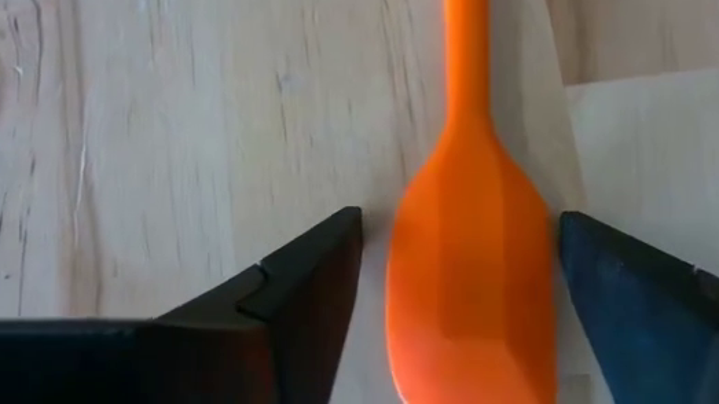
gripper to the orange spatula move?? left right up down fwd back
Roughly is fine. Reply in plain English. To get to the orange spatula: 0.00 meters to the right, 0.00 meters down and 0.01 meters back.
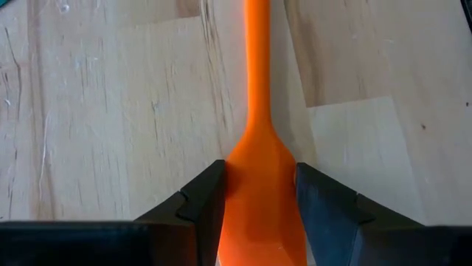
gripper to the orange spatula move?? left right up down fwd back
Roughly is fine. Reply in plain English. To get to the orange spatula: 0.00 meters to the right, 0.02 meters down and 0.02 meters back.
